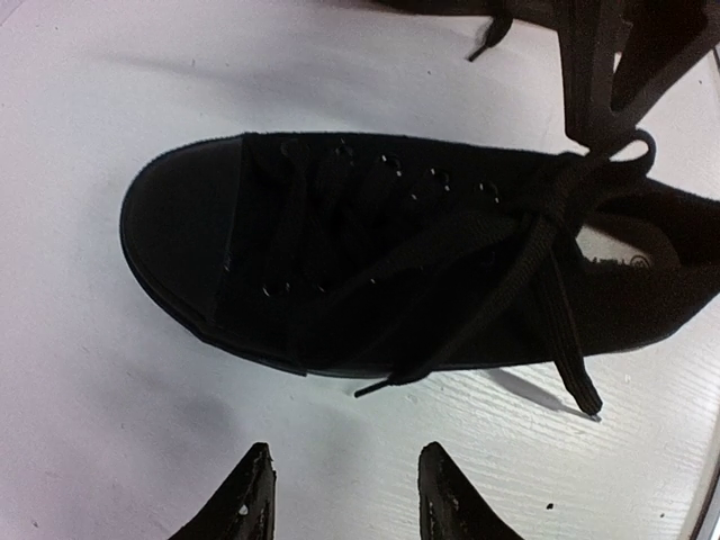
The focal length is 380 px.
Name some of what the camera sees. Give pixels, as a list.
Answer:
- white insole label (613,253)

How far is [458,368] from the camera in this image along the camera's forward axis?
0.404 ft

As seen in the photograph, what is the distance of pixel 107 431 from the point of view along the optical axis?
0.14 m

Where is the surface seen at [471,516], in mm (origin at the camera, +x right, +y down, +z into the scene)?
(23, 47, 58)

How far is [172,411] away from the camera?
14.2cm

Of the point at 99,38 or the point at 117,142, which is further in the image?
the point at 99,38

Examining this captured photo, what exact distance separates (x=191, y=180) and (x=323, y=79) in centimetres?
10.2

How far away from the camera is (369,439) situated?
139 mm

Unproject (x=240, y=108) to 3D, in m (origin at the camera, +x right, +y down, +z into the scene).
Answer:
(-0.058, -0.081, 0.184)

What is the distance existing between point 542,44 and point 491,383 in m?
0.21

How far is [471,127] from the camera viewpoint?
0.585 ft

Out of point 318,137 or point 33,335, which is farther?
point 33,335

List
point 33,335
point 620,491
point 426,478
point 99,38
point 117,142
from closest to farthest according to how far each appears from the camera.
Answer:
point 426,478 → point 620,491 → point 33,335 → point 117,142 → point 99,38

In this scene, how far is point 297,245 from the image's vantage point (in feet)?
0.38

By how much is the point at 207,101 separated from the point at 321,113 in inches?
2.53

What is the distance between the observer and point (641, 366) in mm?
143

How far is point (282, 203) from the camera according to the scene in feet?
0.40
